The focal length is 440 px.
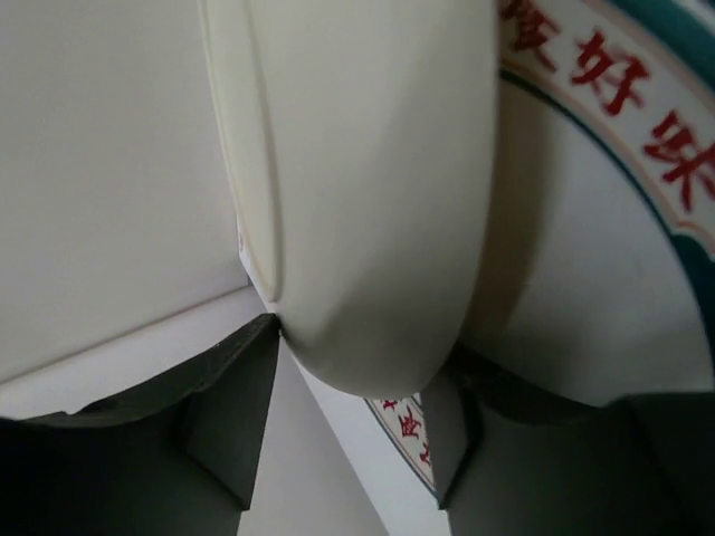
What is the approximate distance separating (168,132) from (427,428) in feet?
0.934

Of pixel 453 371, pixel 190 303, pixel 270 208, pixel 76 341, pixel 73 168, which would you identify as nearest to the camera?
pixel 453 371

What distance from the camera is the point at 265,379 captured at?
13.2 centimetres

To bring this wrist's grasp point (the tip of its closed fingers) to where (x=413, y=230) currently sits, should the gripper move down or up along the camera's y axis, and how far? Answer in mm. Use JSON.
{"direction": "up", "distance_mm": 25}

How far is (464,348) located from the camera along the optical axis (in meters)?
0.106

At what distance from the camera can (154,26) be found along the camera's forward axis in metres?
0.242

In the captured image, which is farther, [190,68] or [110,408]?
[190,68]

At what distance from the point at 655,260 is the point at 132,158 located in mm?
335

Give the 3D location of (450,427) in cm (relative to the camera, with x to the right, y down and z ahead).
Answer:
(1.9, 3.2, 9.1)

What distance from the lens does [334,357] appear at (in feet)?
0.416

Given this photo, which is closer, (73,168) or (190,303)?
(73,168)

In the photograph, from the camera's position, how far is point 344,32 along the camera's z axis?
9.1 cm

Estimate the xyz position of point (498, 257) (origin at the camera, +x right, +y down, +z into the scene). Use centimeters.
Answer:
(3.1, -0.4, 9.8)

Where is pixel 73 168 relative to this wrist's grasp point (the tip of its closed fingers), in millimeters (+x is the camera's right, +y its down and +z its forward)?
(-191, -89, 146)

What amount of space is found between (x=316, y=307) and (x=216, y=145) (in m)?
0.267

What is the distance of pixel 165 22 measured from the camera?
9.57 inches

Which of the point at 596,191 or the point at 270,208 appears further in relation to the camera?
the point at 270,208

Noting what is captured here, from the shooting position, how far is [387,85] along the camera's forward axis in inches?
3.41

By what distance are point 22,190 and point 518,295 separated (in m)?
0.331

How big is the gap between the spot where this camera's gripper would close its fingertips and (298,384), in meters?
0.441

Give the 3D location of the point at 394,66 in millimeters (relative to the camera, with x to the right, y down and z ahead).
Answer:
(7, -40, 84)

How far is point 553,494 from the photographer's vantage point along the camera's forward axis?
0.050 metres

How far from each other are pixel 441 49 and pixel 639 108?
0.113 ft

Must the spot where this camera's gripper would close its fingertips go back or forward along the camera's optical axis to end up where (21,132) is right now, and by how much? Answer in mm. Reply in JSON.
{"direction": "forward", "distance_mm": 106}

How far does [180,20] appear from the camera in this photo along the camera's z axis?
0.246 m

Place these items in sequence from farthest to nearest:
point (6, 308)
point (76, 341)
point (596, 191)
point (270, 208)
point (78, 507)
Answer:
point (76, 341) → point (6, 308) → point (270, 208) → point (596, 191) → point (78, 507)

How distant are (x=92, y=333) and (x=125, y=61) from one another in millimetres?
368
